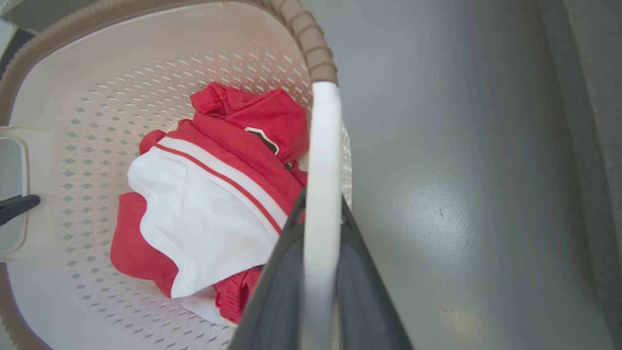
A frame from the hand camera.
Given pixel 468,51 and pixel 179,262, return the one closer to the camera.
pixel 179,262
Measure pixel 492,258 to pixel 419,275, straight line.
7.1cm
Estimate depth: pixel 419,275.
24.6cm
